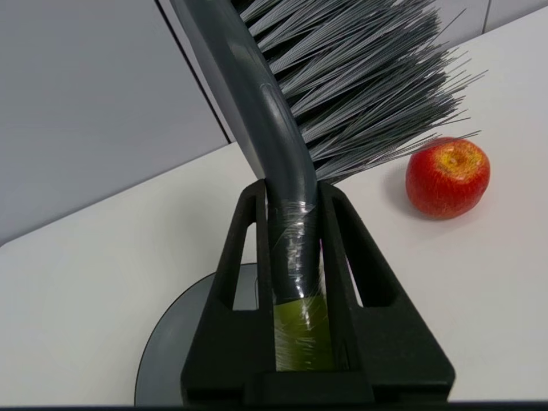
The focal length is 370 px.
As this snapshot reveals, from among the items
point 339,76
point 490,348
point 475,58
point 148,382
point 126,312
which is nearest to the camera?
point 339,76

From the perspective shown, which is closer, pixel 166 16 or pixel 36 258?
pixel 166 16

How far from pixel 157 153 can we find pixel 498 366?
1.570ft

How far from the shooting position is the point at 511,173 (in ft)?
1.354

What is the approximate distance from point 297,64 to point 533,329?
32.9 centimetres

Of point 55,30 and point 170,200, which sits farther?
point 170,200

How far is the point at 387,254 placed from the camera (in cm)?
39.7

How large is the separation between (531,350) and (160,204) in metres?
0.464

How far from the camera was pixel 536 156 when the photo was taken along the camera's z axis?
16.39 inches

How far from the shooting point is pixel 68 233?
55.4 centimetres

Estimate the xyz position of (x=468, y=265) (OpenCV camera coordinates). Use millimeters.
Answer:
(193, 60, 368)

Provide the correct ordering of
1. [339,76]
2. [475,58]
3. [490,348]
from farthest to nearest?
[475,58], [490,348], [339,76]

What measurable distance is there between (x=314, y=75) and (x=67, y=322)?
1.557 ft

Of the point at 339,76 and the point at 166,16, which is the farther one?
the point at 166,16

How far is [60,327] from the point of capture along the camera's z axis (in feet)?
1.509

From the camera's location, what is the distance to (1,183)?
49.5 cm

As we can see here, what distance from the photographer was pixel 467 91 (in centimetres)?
49.9

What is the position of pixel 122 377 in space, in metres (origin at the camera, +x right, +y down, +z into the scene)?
(-0.168, 0.190, 0.400)

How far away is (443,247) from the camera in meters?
0.386

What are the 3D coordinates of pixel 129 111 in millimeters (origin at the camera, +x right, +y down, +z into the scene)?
(-187, -122, 474)

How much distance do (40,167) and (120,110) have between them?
145 mm

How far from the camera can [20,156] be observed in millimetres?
475

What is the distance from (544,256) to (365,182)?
0.643 ft
